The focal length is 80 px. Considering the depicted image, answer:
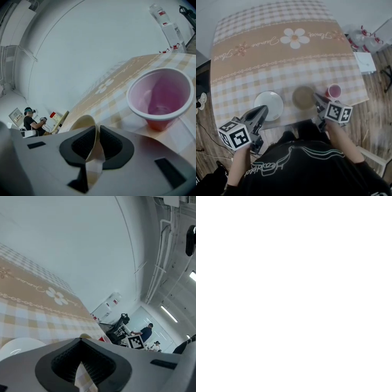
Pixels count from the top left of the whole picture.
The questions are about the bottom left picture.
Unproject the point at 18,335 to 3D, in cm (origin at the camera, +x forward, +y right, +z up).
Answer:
(12.2, -19.5, -10.5)

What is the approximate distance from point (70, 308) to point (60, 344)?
0.466 m

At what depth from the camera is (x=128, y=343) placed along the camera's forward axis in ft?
0.831

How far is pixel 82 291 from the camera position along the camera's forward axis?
1.424 metres

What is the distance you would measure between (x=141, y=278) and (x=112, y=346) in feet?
10.755

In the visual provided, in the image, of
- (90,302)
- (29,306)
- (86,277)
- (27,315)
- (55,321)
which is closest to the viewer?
(27,315)

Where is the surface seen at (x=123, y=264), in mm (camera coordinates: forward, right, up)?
(1731, 575, 652)

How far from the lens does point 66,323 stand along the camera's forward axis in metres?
0.348

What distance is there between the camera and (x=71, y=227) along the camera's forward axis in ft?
2.318

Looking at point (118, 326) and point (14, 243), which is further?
point (118, 326)

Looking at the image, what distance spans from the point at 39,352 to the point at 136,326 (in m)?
5.578

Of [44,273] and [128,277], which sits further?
[128,277]

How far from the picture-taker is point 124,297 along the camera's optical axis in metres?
2.915

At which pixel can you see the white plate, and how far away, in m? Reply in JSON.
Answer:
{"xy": [17, 350], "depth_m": 0.090}

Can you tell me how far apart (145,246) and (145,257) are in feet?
1.236

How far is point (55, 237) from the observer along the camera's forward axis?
2.163 ft

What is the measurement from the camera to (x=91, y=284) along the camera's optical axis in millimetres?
1466

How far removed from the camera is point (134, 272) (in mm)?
2286
